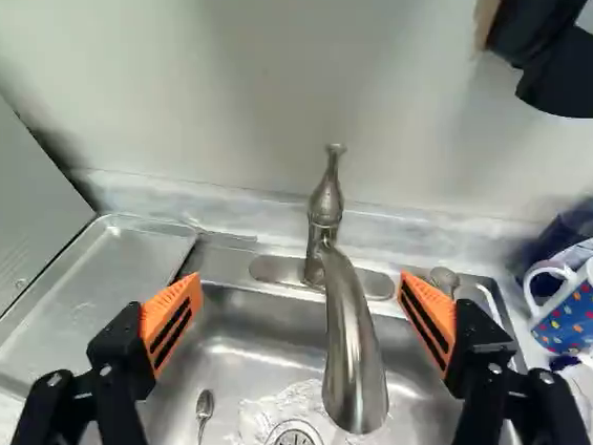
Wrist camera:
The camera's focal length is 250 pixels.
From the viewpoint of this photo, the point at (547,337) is thirty-five centimetres away.
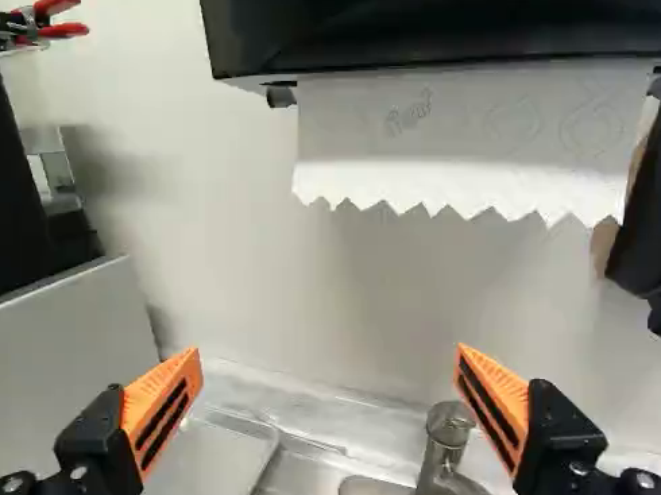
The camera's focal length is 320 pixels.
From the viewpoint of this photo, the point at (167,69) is forty-five centimetres away.
